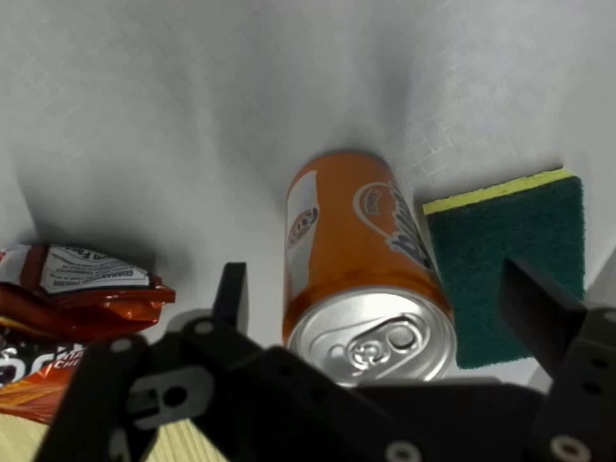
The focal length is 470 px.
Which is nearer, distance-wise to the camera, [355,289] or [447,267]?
[355,289]

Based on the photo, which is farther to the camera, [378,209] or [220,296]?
[378,209]

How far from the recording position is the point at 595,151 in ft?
0.741

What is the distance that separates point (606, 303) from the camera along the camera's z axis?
10.74 inches

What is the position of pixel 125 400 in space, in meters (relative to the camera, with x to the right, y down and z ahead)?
(-0.036, 0.033, 0.091)

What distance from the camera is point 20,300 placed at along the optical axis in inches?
7.51

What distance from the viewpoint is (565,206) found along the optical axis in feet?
0.751

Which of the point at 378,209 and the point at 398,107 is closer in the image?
the point at 378,209

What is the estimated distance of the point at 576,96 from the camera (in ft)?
0.696

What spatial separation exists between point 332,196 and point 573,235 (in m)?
0.131

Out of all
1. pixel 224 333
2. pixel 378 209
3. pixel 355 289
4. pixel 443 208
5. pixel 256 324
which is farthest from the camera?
pixel 256 324

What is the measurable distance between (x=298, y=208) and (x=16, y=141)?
0.135m

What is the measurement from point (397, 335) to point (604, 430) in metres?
0.074

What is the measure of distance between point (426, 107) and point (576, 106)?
0.216 feet

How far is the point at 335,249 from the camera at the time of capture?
157mm

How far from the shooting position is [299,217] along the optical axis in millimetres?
187

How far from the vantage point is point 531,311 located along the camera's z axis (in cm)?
14.5

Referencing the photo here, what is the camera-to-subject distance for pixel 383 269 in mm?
145

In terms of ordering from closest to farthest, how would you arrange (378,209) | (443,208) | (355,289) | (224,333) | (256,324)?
(224,333) < (355,289) < (378,209) < (443,208) < (256,324)

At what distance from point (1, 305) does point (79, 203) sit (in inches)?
2.52

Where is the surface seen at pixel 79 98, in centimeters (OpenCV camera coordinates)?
(-10.0, -5.8, 20.2)

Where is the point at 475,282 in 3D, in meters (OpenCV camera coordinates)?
(0.086, 0.026, 0.247)

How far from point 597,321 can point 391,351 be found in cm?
5.7
